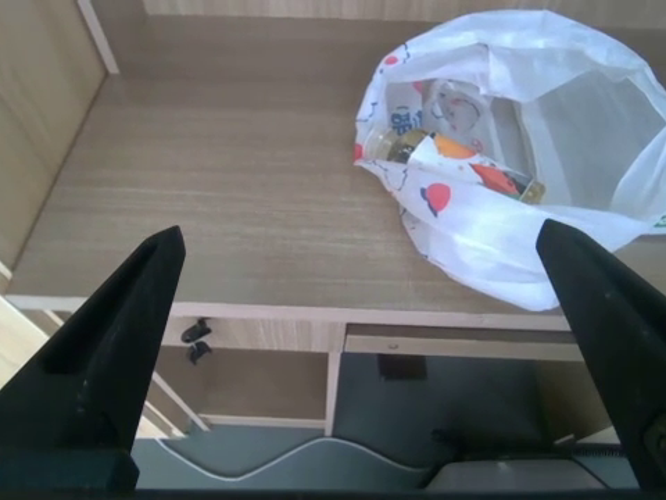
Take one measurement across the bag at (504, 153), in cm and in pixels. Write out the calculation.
Real size ≈ 25.9 cm
Edge pixels: (407, 232), (633, 51)
Apparent size = √((633 − 407)² + (232 − 51)²) = 290 px
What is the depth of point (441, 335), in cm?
49.0
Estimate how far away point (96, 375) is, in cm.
8.0
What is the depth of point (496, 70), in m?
0.508
